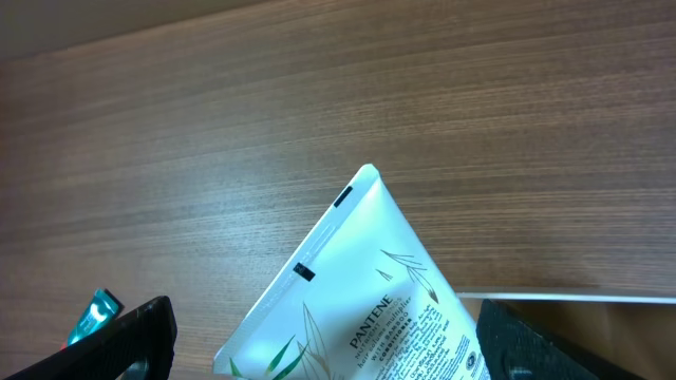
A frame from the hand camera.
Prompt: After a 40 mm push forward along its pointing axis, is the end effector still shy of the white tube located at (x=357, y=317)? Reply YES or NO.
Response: NO

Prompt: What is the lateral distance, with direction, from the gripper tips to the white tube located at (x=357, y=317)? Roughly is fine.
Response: Should be 8 mm right.

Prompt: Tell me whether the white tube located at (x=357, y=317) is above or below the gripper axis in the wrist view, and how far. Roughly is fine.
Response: About 17 mm down.

